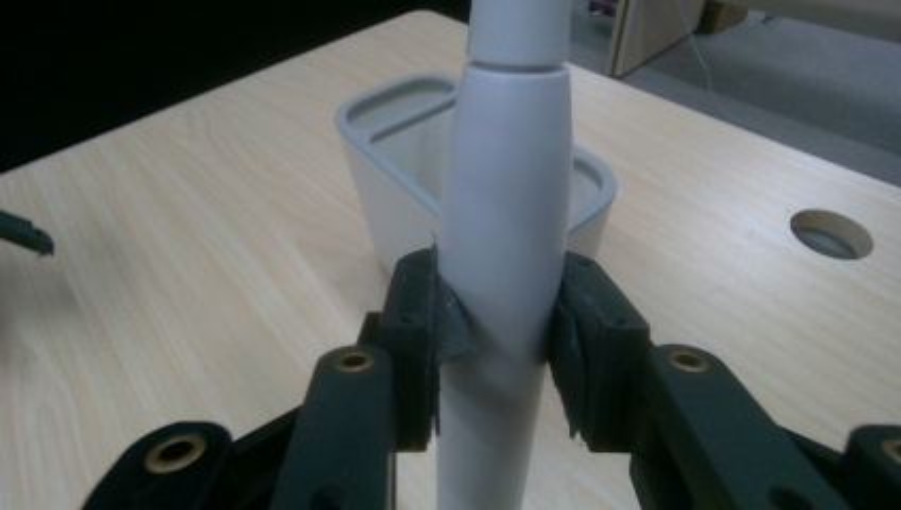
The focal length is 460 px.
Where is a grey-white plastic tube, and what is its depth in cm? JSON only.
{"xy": [502, 241], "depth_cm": 8.2}
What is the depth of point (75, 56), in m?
0.672
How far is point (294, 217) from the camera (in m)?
0.364
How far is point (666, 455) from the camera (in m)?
0.069
